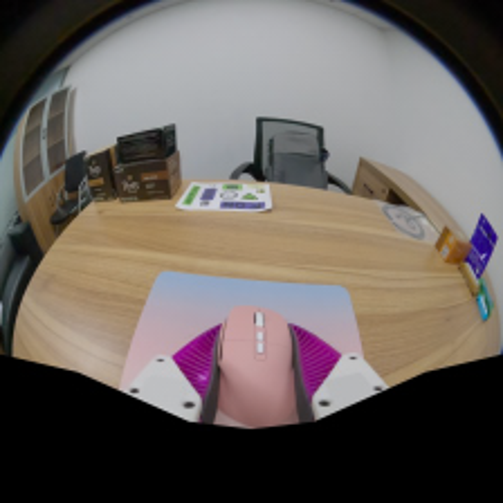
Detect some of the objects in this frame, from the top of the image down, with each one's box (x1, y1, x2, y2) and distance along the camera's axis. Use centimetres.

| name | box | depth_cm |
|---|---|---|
| black mesh office chair | [231, 117, 350, 193] | 95.1 |
| black box | [117, 124, 177, 164] | 33.4 |
| brown cardboard box | [85, 148, 117, 202] | 34.5 |
| brown cardboard box | [115, 150, 182, 202] | 38.2 |
| wooden cabinet | [353, 157, 467, 240] | 88.4 |
| white sticker sheet | [175, 182, 272, 211] | 43.1 |
| white sticker sheet | [375, 200, 440, 243] | 43.2 |
| blue pink mouse pad | [121, 272, 364, 391] | 20.9 |

